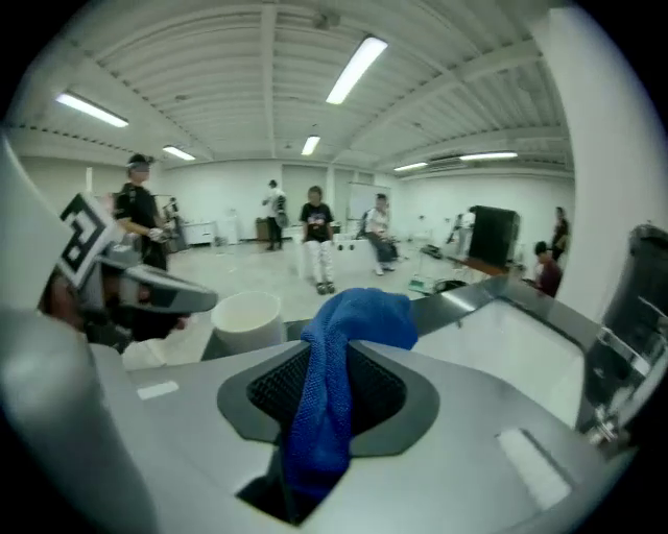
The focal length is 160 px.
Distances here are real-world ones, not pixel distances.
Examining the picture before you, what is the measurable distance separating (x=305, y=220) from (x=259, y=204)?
354.3cm

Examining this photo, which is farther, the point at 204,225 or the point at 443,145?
the point at 204,225

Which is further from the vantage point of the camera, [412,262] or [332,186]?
[332,186]

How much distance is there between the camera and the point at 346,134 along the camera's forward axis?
121.16 inches

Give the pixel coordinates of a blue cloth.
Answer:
[336, 365]

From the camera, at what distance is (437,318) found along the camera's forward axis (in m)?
0.274

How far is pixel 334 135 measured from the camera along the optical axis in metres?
3.144

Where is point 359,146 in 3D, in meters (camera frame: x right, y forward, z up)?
(0.707, 3.705, 3.241)

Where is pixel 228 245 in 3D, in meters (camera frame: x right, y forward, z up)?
(-3.303, 4.381, 0.595)

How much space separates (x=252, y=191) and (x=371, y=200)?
373.8 cm

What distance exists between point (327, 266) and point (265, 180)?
4170mm

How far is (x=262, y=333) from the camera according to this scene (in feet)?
0.477

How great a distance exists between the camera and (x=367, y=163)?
5036 mm

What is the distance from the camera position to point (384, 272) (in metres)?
2.829

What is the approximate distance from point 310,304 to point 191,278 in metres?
2.354

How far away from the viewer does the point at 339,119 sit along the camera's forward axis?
8.092 feet

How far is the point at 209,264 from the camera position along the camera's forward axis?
9.664 ft
